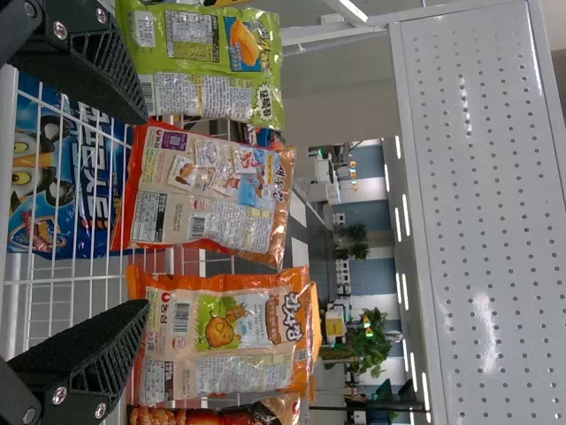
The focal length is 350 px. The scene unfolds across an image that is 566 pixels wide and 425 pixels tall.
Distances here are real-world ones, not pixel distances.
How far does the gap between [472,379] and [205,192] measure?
38.6 cm

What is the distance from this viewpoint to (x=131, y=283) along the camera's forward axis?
1.326 ft

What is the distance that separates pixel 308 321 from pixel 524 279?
0.263 meters

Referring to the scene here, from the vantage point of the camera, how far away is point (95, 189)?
440 mm

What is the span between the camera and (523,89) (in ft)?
1.444

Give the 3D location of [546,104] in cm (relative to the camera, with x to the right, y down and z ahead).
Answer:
(32.6, -13.4, 43.4)

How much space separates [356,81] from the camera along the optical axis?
5.753ft

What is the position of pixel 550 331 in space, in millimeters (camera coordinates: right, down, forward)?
(301, 139, 395)

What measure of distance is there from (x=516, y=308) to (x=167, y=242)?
42.0 cm

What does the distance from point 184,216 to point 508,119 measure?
424 mm

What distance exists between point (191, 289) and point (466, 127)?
0.399 m

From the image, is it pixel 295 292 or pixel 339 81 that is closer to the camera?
pixel 295 292

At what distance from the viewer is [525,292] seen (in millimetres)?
406

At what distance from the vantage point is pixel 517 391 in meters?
0.392

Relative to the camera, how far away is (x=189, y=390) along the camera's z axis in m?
0.399

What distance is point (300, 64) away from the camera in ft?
5.743

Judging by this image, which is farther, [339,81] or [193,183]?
[339,81]

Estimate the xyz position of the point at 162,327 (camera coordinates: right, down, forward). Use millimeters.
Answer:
(-140, 131, 389)

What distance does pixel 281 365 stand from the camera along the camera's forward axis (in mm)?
418

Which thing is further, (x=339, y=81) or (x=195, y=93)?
(x=339, y=81)

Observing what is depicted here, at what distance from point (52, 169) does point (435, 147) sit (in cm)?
48.2
